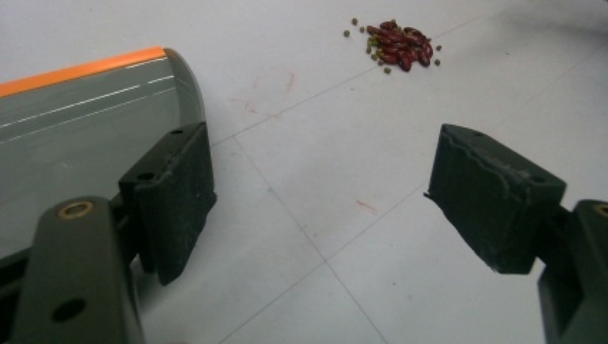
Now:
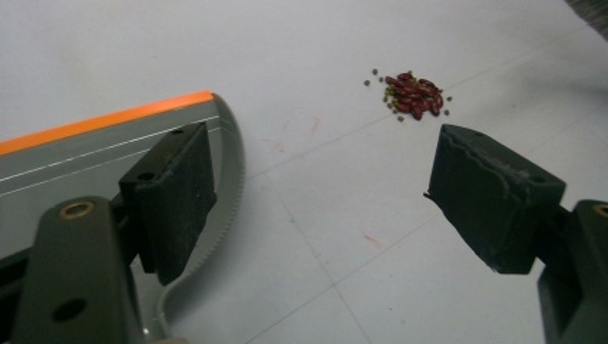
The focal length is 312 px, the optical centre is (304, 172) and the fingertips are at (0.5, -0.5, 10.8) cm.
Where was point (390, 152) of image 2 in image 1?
[379, 107]
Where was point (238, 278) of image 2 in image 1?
[210, 262]
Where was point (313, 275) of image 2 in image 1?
[299, 252]
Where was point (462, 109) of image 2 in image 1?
[453, 58]
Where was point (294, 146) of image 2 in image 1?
[267, 106]
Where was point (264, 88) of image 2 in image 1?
[227, 42]
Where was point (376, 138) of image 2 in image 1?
[361, 92]
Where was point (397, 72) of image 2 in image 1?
[380, 21]
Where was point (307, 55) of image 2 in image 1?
[276, 5]
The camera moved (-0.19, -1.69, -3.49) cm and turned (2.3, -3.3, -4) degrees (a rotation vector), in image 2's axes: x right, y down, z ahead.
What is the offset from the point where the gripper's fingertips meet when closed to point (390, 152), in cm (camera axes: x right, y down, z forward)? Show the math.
Match in image 1: (379, 107)
Lens distortion: small
Corrected for the turn = (379, 107) rotated by (-2.3, 3.3, 4) degrees = (402, 125)
Shift in y = 125 - 152 = -27 px
Pixels from centre = 125 - 172 = -47 px
Depth = (focal length * move down - pixels from centre * move ahead) / shift = (312 * (-1.69) - (-47) * (-3.49)) / (-27) = (-527.28 - 164.03) / (-27) = -691.31 / (-27) = 25.6 cm
Right of the camera = (x - centre x) * depth / focal length = (390 - 304) * 25.6 / 312 = 7.1 cm
Down from the camera = (y - centre y) * depth / focal length = (152 - 172) * 25.6 / 312 = -1.6 cm
Offset = (right, down, depth) - fingertips = (7.1, -1.6, 25.6) - (0.5, -0.5, 10.8) = (6.6, -1.1, 14.8) cm
Between the fingers? no
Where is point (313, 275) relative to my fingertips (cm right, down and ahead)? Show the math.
Match in image 1: (299, 252)
Lens distortion: small
Corrected for the turn = (299, 252) rotated by (-2.3, 3.3, 4) degrees = (311, 266)
Shift in y = 266 - 275 = -9 px, too small to triangulate
Depth ≈ 19.7 cm
Right of the camera = (x - centre x) * depth / focal length = (313 - 304) * 19.7 / 312 = 0.6 cm
Down from the camera = (y - centre y) * depth / focal length = (275 - 172) * 19.7 / 312 = 6.5 cm
Offset = (right, down, depth) - fingertips = (0.6, 6.5, 19.7) - (0.5, -0.5, 10.8) = (0.1, 7.0, 8.9) cm
Between the fingers? no
